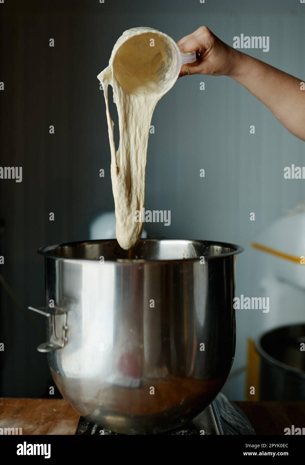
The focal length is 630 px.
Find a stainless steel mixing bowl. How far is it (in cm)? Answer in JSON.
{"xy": [139, 329], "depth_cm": 96.9}
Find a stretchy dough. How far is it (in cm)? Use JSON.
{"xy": [134, 113], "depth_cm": 124.3}
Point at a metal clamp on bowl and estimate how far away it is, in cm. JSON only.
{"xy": [53, 330], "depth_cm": 103.4}
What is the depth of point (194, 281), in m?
0.996
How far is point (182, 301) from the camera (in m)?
0.988
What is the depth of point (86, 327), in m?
0.991
